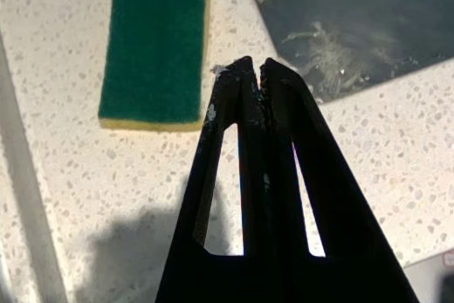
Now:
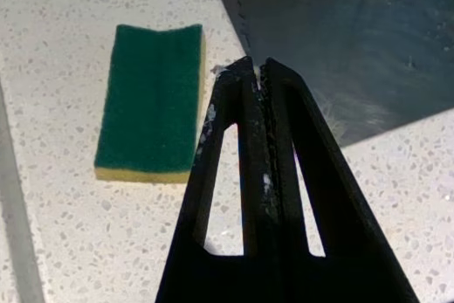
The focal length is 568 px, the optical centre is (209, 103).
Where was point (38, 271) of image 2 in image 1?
[47, 219]
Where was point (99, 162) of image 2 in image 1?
[104, 113]
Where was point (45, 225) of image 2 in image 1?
[52, 174]
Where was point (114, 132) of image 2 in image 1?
[117, 82]
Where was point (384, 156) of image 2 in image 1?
[392, 104]
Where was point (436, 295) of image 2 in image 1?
[436, 244]
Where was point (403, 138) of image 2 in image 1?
[413, 85]
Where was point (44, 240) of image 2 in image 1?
[51, 189]
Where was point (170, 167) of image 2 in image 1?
[175, 117]
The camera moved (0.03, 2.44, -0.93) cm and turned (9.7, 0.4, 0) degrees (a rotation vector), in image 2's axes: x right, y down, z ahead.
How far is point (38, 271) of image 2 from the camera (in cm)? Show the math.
Same point in image 1: (47, 219)
Lens distortion: small
Corrected for the turn = (47, 219) rotated by (-9.7, -0.4, 0) degrees = (34, 324)
Shift in y = 324 − 271 = 53 px
Pixels from centre = 324 − 103 = 221 px
Depth = (focal length × move down − pixels from centre × move ahead) / shift = (568 × 2.44 − 221 × (-0.93)) / 53 = (1385.92 − (-205.53)) / 53 = 1591.45 / 53 = 30.0 cm
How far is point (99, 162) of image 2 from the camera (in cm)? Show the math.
Same point in image 1: (104, 113)
Lens distortion: small
Corrected for the turn = (104, 113) rotated by (-9.7, -0.4, 0) degrees = (98, 210)
Shift in y = 210 − 162 = 48 px
Pixels from centre = 210 − 103 = 107 px
Depth = (focal length × move down − pixels from centre × move ahead) / shift = (568 × 2.44 − 107 × (-0.93)) / 48 = (1385.92 − (-99.51)) / 48 = 1485.43 / 48 = 30.9 cm
